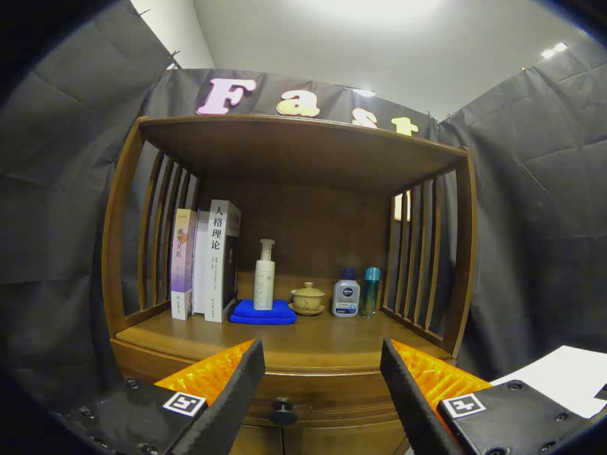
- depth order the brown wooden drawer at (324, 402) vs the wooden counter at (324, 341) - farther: The wooden counter.
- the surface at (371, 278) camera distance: 21.3 inches.
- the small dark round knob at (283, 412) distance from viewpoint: 8.9 inches.
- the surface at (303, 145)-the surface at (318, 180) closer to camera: The surface at (303, 145).
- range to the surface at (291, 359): 12.0 inches.
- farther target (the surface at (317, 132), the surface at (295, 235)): The surface at (295, 235).
